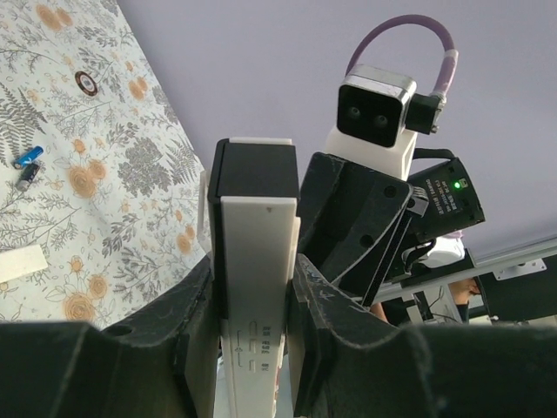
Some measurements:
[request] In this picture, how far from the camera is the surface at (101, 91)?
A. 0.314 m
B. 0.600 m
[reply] B. 0.600 m
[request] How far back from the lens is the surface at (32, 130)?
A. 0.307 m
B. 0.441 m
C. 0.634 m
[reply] B. 0.441 m
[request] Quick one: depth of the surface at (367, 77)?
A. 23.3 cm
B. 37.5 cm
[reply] A. 23.3 cm
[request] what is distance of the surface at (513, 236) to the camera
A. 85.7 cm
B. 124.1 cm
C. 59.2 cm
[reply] A. 85.7 cm
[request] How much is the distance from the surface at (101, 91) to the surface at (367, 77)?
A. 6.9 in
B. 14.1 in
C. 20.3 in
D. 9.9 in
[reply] C. 20.3 in
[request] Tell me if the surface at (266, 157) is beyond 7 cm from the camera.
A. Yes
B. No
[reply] A. Yes
